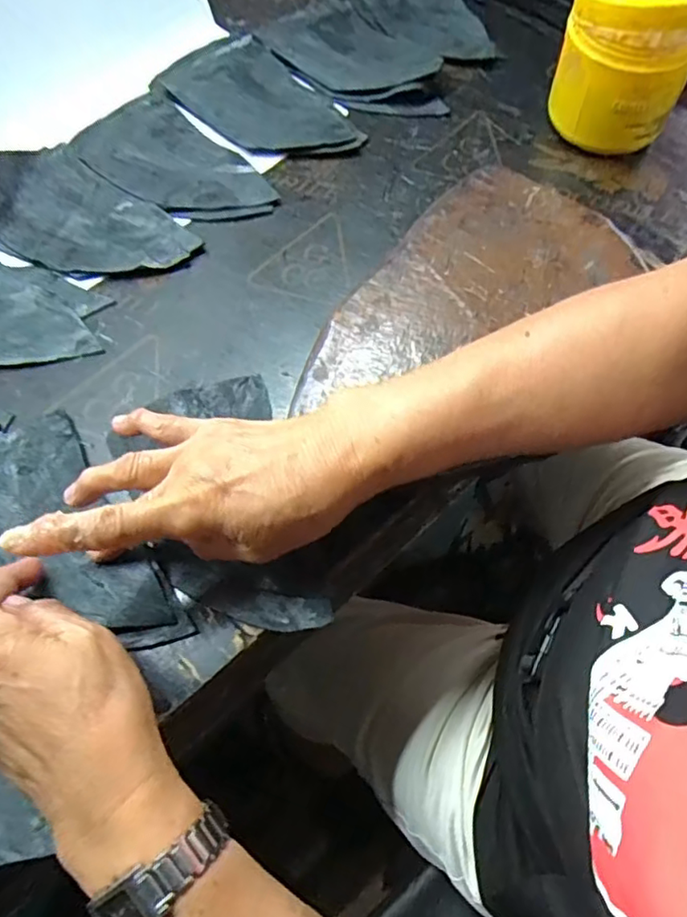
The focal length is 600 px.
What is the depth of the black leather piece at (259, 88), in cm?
49.5
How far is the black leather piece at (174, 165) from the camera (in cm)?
46.5
